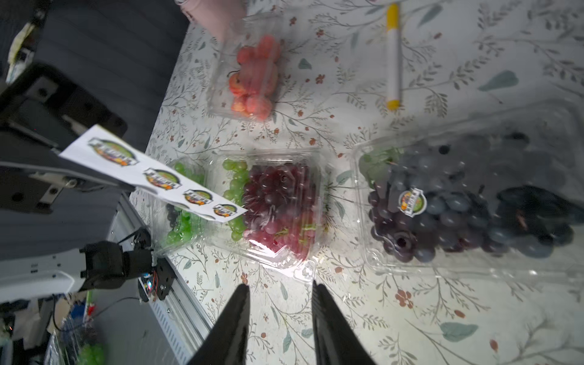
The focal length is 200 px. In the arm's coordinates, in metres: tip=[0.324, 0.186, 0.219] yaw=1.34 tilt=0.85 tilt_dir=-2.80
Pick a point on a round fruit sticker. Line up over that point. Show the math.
Round fruit sticker: at (412, 199)
Going straight down, the gripper lands at: (367, 253)
Error right in the image: about 0.056 m
Error up in the image: about 0.054 m
Image right, in the arm's axes = (cos(yaw), sin(yaw)) = (cos(1.34), sin(1.34)) = (0.229, 0.973)
Image up, in the arm's axes = (-sin(yaw), cos(yaw)) = (-0.973, 0.229)
Move = error right * image right + error up * image up = 0.056 * (0.229, 0.973) + 0.054 * (-0.973, 0.229) = (-0.040, 0.067) m
Goal = tip + move = (0.324, 0.186) + (-0.040, 0.067) = (0.284, 0.253) m
Distance to move = sqrt((-0.040)^2 + 0.067^2) = 0.078 m
Lined up before moving (within 0.02 m)? 0.078 >= 0.02, so no
